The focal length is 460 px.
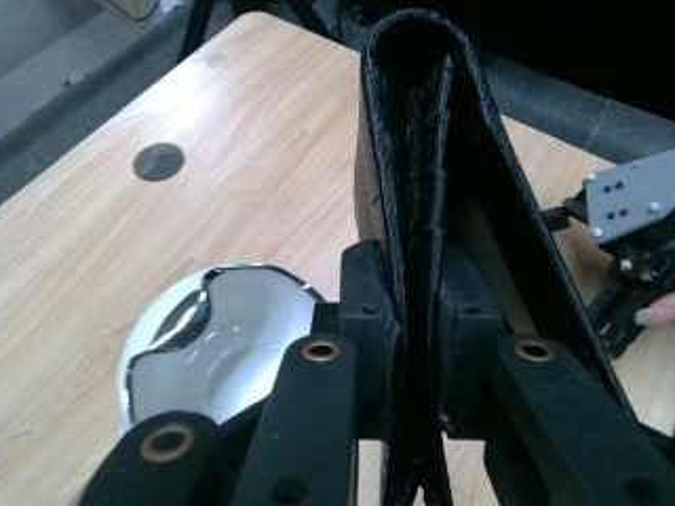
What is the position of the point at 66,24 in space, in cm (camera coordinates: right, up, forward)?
(-90.1, 76.2, 154.7)

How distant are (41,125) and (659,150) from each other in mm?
1746

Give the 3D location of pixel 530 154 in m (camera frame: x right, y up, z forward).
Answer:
(0.197, 0.100, 0.460)

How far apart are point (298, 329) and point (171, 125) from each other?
0.927 feet

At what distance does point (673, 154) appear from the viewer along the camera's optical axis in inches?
10.67

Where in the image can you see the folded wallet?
[425,159]

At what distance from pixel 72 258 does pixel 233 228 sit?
5.48 inches

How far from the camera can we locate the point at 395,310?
87 mm

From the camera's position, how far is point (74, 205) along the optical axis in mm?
434

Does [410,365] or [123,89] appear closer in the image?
[410,365]

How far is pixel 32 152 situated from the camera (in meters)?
1.274

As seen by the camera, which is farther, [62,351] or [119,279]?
[119,279]

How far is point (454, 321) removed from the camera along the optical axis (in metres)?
0.076

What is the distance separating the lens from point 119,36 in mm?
1519

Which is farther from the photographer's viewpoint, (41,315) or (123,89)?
(123,89)

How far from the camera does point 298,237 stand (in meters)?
0.414

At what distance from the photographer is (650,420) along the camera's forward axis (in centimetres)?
33.2

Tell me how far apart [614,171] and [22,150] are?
1452 mm
